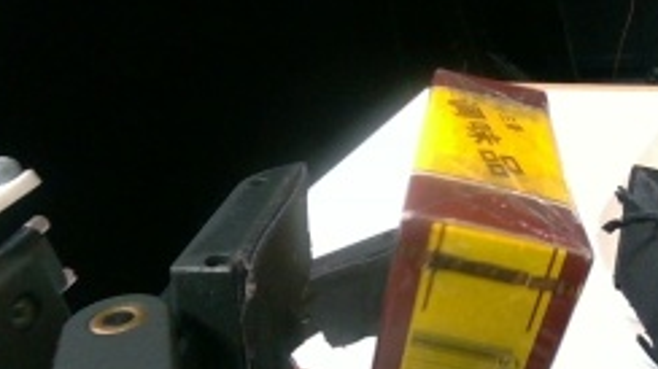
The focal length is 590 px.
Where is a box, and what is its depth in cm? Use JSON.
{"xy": [484, 305], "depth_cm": 7.2}
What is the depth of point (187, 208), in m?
1.123
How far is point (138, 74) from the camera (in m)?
1.030
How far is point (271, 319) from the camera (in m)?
0.094
